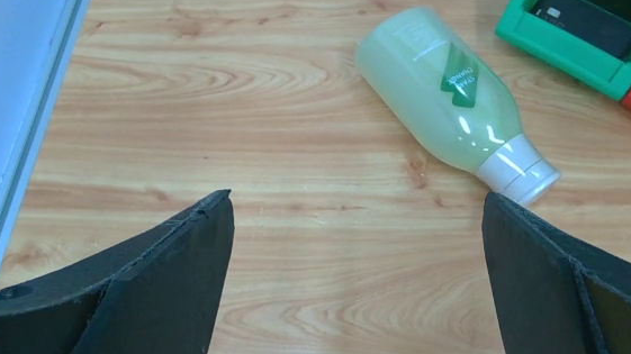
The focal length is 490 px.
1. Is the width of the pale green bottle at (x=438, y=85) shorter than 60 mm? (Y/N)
N.
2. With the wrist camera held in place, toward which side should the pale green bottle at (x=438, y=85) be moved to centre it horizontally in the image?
Left.
